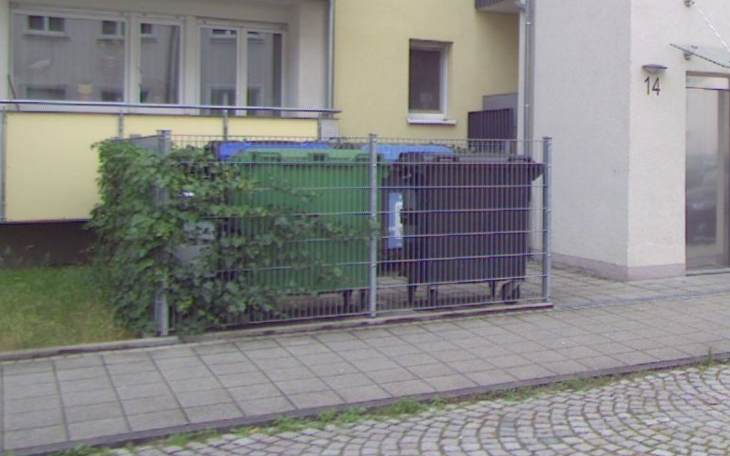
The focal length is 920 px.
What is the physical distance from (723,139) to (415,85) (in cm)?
475

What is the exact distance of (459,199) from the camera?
324 inches

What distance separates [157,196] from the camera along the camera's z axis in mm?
7226

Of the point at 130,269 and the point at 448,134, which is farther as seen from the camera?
the point at 448,134

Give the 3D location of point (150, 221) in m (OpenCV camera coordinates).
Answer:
(-1.54, -0.06, 7.29)

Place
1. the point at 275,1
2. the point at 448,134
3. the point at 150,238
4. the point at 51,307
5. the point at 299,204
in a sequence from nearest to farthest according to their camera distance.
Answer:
the point at 150,238 → the point at 299,204 → the point at 51,307 → the point at 275,1 → the point at 448,134

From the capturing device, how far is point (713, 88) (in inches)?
427

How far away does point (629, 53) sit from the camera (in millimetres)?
9702

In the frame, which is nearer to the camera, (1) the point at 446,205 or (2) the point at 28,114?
(1) the point at 446,205

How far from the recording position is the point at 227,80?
1306 centimetres

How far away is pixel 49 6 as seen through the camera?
12.2m

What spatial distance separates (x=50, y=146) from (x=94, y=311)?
354 cm

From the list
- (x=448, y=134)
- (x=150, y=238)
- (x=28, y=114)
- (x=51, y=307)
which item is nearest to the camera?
(x=150, y=238)

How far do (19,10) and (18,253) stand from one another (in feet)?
9.31

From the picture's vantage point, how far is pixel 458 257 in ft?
26.6

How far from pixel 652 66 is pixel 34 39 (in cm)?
768

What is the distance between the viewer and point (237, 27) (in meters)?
13.0

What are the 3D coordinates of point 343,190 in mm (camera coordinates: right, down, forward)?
(-159, -305, 7875)

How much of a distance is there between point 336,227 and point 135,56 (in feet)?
19.9

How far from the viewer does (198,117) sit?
37.7 feet

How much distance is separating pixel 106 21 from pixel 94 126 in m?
2.05

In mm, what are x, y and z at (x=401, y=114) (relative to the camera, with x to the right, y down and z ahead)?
(523, -1548, 13252)

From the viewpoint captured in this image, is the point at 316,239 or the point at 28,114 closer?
the point at 316,239
